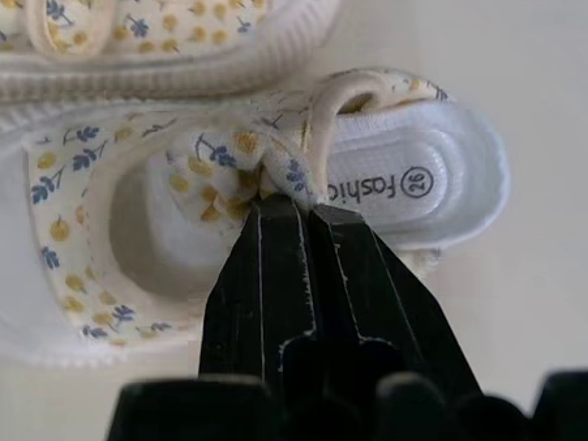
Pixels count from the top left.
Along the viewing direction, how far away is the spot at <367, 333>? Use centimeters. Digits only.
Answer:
6.5
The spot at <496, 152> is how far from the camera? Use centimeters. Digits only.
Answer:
15.0
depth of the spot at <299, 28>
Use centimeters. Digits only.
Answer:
19.2
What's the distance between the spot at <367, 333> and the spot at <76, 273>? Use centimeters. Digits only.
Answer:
9.5
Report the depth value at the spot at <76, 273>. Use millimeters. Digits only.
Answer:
133
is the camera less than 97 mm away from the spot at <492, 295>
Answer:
no
